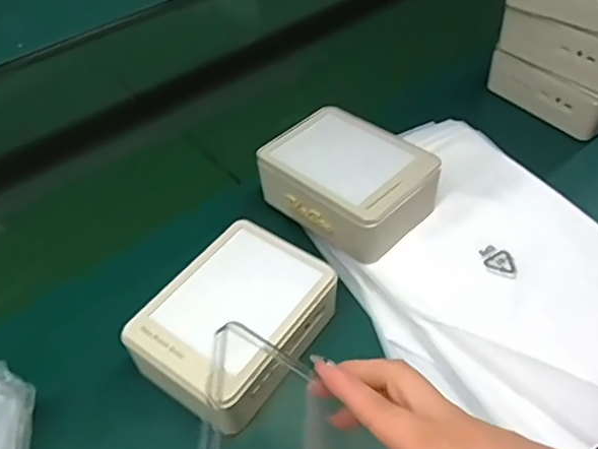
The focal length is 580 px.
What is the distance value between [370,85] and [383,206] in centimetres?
41.2

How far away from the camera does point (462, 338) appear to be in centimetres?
43.9

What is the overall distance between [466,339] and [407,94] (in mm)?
430

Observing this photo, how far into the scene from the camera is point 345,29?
1014 mm

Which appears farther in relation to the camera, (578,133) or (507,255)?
(578,133)

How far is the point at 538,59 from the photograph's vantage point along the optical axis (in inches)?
24.08

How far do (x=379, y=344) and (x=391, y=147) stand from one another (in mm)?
176

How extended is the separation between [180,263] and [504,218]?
0.975ft

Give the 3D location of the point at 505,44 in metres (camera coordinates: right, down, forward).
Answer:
(0.225, -0.197, 0.633)

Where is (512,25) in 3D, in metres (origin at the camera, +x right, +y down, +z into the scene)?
(0.226, -0.210, 0.614)

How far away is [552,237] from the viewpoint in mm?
502

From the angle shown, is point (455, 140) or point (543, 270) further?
point (455, 140)

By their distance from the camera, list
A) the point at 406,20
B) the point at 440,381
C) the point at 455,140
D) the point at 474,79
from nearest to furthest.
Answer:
the point at 440,381 → the point at 455,140 → the point at 474,79 → the point at 406,20

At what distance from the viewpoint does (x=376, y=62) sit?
88.9cm

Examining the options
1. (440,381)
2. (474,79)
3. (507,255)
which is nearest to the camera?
(440,381)

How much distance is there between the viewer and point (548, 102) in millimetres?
626

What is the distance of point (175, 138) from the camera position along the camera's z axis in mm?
635

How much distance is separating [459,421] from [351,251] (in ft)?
0.799

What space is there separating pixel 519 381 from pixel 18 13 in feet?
3.829

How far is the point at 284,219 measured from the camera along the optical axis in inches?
21.76

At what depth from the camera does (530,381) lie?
16.60 inches

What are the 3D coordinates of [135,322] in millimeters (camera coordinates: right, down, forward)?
(-118, 71, 423)

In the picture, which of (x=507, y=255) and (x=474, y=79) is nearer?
(x=507, y=255)
